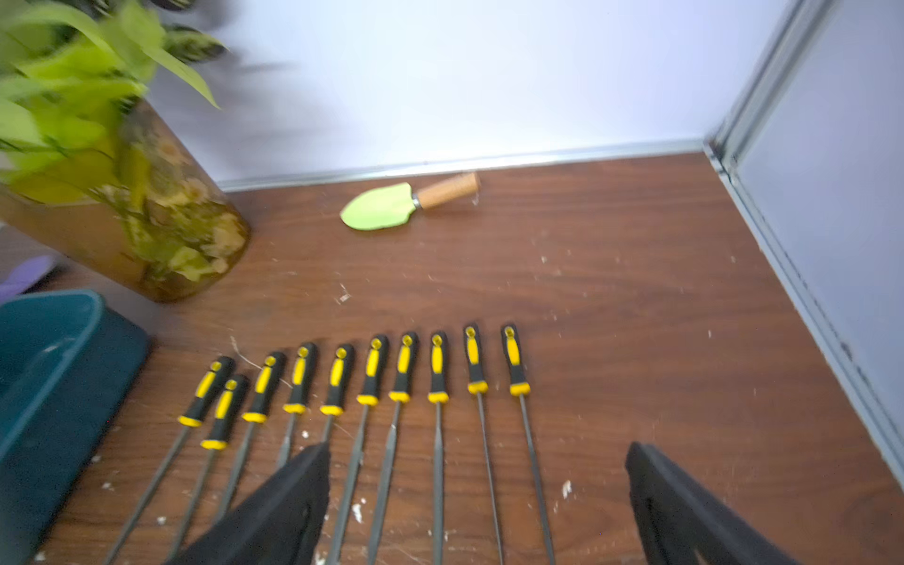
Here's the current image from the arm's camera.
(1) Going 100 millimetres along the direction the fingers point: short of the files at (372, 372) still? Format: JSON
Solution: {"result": true}
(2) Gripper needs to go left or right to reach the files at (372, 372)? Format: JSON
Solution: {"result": "left"}
